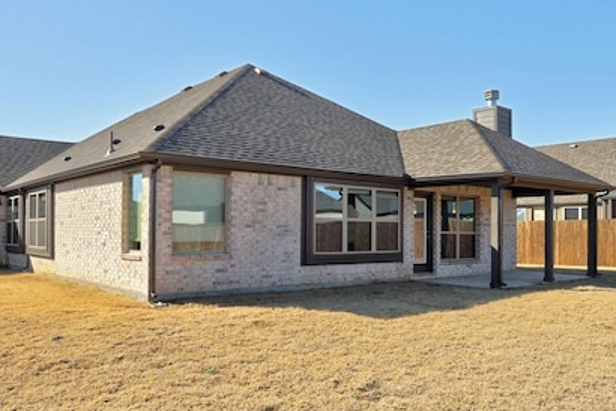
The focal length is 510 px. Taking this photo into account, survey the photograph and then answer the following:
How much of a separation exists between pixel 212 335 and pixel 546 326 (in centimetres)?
516

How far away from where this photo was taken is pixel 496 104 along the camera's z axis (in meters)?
20.9

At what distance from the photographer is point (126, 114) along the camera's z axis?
67.0 ft

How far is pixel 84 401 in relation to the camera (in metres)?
4.61

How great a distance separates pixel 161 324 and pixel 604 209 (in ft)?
77.2

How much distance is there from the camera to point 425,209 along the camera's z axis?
15.3 m

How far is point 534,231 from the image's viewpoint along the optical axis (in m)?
22.5

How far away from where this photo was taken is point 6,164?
68.0ft

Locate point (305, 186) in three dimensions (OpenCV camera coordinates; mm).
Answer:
(-56, -427, 12009)

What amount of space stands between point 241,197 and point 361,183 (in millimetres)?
3448

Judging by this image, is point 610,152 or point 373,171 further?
point 610,152

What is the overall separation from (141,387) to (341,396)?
1.97 metres

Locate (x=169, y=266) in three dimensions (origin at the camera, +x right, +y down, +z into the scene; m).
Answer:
(-2.72, 1.20, 9.99)

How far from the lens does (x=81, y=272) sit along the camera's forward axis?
12.9 metres

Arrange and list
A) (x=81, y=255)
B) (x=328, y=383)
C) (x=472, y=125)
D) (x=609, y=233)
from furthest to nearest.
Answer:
1. (x=609, y=233)
2. (x=472, y=125)
3. (x=81, y=255)
4. (x=328, y=383)

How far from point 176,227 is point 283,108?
18.9 feet

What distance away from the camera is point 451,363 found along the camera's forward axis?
584 centimetres

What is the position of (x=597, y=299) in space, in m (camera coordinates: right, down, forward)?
(6.12, 2.00, 10.79)

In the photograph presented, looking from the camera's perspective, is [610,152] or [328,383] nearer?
[328,383]

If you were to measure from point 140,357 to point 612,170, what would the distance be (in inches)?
1117

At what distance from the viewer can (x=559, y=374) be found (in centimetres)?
553

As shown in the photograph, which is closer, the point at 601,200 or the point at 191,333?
the point at 191,333

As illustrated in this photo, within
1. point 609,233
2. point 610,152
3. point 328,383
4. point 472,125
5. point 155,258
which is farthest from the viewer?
point 610,152
